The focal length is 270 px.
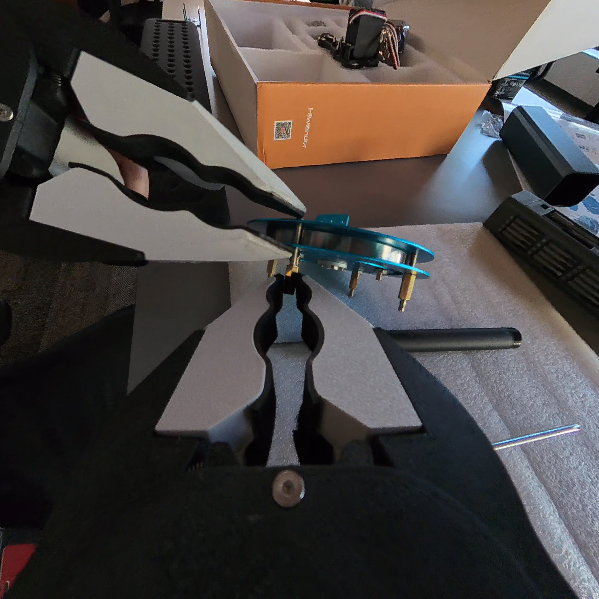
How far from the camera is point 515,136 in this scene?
40.5 cm

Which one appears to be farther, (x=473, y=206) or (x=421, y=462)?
(x=473, y=206)

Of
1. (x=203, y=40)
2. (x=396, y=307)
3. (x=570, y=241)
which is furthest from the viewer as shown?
(x=203, y=40)

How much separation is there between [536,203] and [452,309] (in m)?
0.155

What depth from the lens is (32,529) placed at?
0.705 feet

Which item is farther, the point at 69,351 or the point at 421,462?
the point at 69,351

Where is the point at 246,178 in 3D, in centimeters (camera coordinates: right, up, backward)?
(-2.3, 5.2, -11.6)

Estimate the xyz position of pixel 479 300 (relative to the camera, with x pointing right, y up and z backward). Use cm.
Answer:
(15.9, -0.1, -24.2)

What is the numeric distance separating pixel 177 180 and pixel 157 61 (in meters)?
0.303

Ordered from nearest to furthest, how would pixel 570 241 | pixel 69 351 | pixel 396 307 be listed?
pixel 396 307 → pixel 570 241 → pixel 69 351

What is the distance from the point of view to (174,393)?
7.2cm

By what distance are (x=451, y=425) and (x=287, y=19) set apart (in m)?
0.636

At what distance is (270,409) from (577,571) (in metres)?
0.179

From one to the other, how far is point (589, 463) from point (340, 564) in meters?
0.230

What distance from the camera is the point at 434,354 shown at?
0.676 ft

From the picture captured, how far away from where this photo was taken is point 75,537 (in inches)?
1.82

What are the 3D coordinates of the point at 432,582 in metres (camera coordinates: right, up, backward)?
(0.020, -0.042, -0.040)

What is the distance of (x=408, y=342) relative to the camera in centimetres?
19.3

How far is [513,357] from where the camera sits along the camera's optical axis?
0.212 meters

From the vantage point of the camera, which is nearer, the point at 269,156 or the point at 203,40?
the point at 269,156

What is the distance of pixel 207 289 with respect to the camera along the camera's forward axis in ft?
0.714

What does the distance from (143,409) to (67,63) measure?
5.03 inches

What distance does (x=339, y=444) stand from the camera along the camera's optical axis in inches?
2.83
